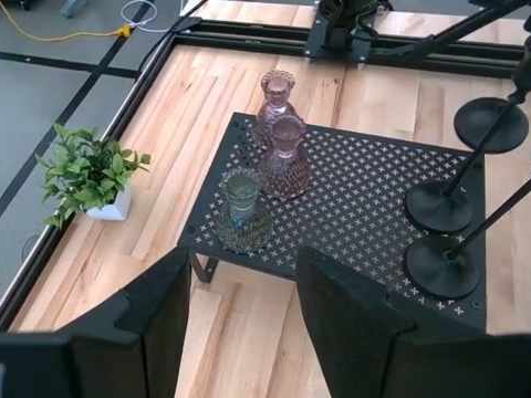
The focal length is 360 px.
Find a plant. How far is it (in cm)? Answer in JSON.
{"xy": [91, 169], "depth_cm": 50.7}
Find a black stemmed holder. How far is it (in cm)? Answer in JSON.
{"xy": [443, 270], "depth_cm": 35.5}
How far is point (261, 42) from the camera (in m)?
0.780
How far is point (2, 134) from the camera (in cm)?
200.8
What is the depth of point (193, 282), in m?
0.537
